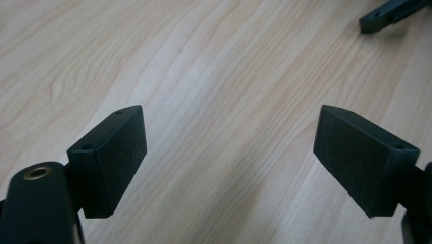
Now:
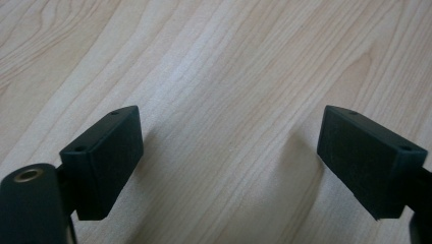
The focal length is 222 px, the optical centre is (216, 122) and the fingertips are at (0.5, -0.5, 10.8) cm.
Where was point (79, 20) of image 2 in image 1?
[83, 93]
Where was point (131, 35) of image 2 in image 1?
[129, 100]
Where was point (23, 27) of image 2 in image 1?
[37, 99]
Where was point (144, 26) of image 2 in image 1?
[138, 93]
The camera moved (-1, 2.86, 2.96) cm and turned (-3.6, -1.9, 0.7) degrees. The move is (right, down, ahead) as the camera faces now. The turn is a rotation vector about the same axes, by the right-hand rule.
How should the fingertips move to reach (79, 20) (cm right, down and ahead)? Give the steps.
In image 1: (83, 93)
Lens distortion: small
Corrected for the turn = (83, 93) rotated by (3.6, 1.9, -0.7) degrees = (91, 81)
Shift in y = 81 - 20 = 61 px
Pixels from centre = 81 - 122 = -41 px
Depth = (focal length * move down - pixels from centre * move ahead) / shift = (222 * 2.86 - (-41) * 2.96) / 61 = (634.92 - (-121.36)) / 61 = 756.28 / 61 = 12.4 cm
Right of the camera = (x - centre x) * depth / focal length = (79 - 216) * 12.4 / 222 = -7.7 cm
Down from the camera = (y - centre y) * depth / focal length = (20 - 122) * 12.4 / 222 = -5.7 cm
Offset = (right, down, depth) - fingertips = (-7.7, -5.7, 12.4) - (0.5, -0.5, 10.8) = (-8.2, -5.2, 1.6) cm
Between the fingers? no
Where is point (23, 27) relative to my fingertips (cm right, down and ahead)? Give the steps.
In image 1: (37, 99)
Lens distortion: small
Corrected for the turn = (37, 99) rotated by (3.6, 1.9, -0.7) degrees = (47, 88)
Shift in y = 88 - 27 = 61 px
Pixels from centre = 88 - 122 = -34 px
Depth = (focal length * move down - pixels from centre * move ahead) / shift = (222 * 2.86 - (-34) * 2.96) / 61 = (634.92 - (-100.64)) / 61 = 735.56 / 61 = 12.1 cm
Right of the camera = (x - centre x) * depth / focal length = (23 - 216) * 12.1 / 222 = -10.5 cm
Down from the camera = (y - centre y) * depth / focal length = (27 - 122) * 12.1 / 222 = -5.2 cm
Offset = (right, down, depth) - fingertips = (-10.5, -5.2, 12.1) - (0.5, -0.5, 10.8) = (-11.0, -4.7, 1.3) cm
Between the fingers? no
